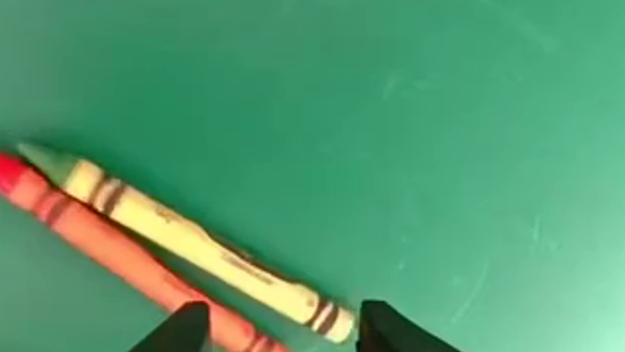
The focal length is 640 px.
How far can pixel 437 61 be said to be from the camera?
0.160 metres

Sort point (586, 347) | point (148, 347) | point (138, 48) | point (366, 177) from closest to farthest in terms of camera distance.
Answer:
point (148, 347)
point (138, 48)
point (366, 177)
point (586, 347)

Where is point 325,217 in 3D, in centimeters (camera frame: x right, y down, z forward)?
(0.3, 1.0, 15.9)

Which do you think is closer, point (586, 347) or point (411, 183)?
point (411, 183)

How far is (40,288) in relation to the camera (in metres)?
0.143

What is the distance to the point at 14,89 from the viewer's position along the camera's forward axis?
5.28 inches

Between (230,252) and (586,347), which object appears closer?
(230,252)

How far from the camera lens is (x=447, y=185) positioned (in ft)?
0.548

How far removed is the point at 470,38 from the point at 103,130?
89 millimetres

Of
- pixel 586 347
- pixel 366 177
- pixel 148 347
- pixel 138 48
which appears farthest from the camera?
pixel 586 347

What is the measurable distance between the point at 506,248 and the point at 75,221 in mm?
111

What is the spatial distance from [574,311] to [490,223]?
39 mm

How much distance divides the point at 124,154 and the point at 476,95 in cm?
8.6

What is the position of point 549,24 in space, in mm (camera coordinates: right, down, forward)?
(57, -36, 166)

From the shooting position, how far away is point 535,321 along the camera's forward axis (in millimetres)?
182

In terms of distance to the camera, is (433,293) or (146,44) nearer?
(146,44)

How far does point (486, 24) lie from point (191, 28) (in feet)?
0.231

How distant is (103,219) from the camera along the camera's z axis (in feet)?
0.463

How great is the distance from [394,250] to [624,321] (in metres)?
0.075

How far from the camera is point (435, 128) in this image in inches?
6.42

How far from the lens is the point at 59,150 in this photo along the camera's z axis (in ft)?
0.454

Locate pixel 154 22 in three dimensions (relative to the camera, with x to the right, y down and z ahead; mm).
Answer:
(-35, -33, 140)

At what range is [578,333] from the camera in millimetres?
187
